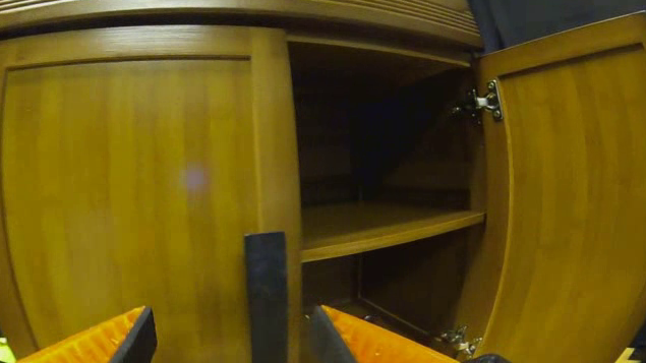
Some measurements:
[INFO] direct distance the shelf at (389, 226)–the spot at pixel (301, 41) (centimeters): 23.1
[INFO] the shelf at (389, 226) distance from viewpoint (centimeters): 35.1
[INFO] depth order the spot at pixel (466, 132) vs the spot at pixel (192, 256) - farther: spot at pixel (466, 132)
